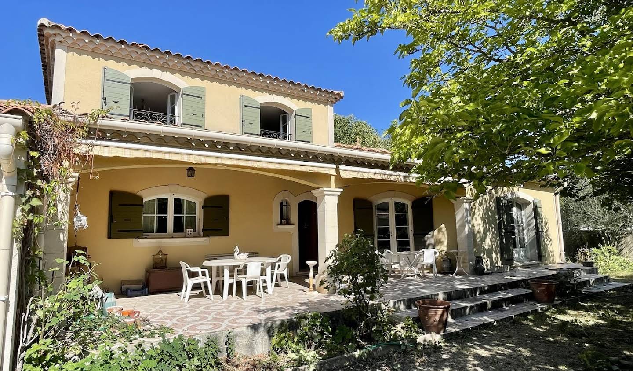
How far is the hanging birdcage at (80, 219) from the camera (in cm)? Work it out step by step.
Endpoints: (77, 208), (77, 230)
Real size ≈ 34.9 cm
Size in pixels = 230 - 208 = 22 px
Focal length ≈ 340 px
Depth = focal length × real size / size in pixels = 340 × 34.9 / 22 = 539.4 cm
